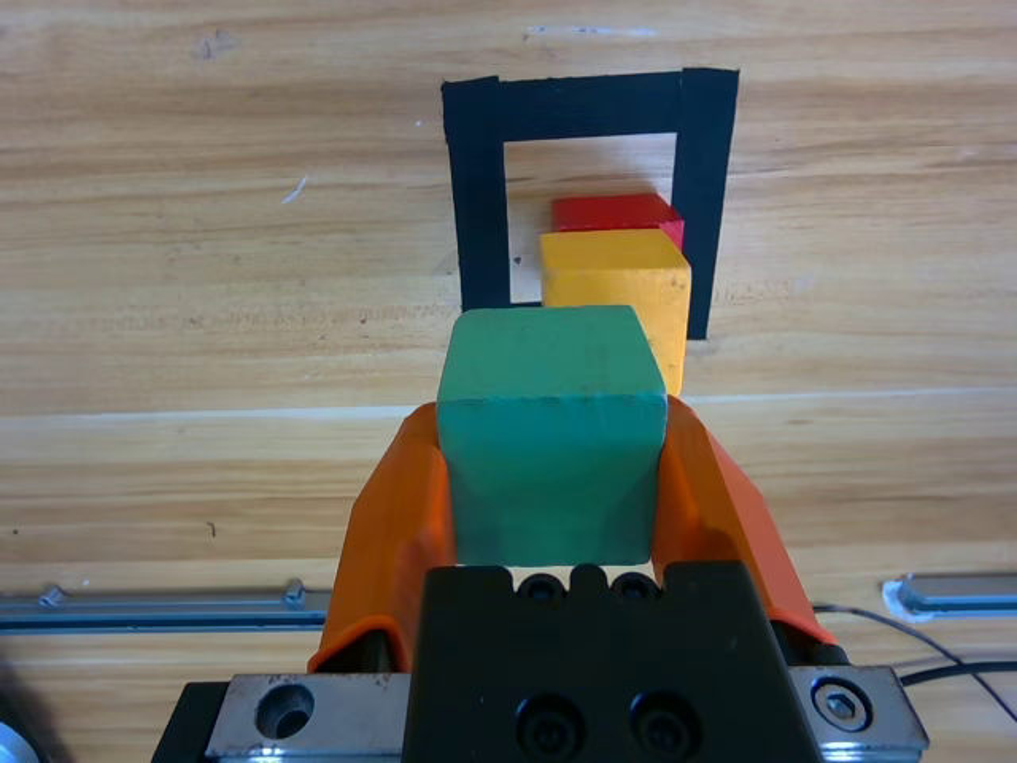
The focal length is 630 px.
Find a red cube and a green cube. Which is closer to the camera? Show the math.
Red cube: pixel (615, 212), depth: about 21.4 cm
Green cube: pixel (552, 426), depth: about 11.2 cm
Depths: 11.2 < 21.4
Closer: green cube
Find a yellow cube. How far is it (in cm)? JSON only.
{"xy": [618, 293], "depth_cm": 16.9}
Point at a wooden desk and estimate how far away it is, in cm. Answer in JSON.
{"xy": [193, 239], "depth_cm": 24.4}
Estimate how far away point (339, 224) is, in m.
0.241
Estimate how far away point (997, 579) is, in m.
0.326
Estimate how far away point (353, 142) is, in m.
0.226
